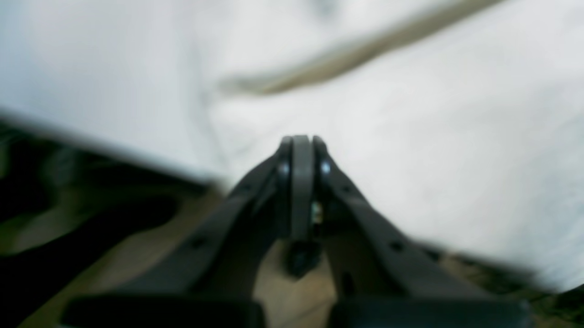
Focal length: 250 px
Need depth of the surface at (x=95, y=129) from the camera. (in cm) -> 12.3 cm
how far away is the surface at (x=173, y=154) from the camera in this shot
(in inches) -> 5.2 in
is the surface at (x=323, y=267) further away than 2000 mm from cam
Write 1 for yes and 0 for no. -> 0
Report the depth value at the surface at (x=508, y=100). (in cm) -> 14.9 cm
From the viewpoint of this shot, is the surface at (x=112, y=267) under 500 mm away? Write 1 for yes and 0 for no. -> 0
